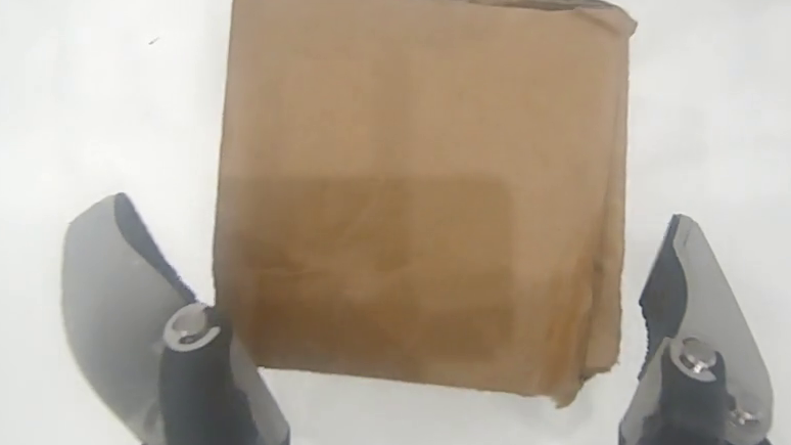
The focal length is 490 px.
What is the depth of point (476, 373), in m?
0.098
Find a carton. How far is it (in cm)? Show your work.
Location: (421, 188)
Endpoints: (218, 179), (624, 200)
Size in pixels = √((624 - 218)² + (200 - 179)²) = 407 px
True size ≈ 8.3 cm
Distance = focal length × true size / size in pixels = 490 × 8.3 / 407 = 10.0 cm
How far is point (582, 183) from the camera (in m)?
0.097
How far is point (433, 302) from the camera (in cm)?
9.8
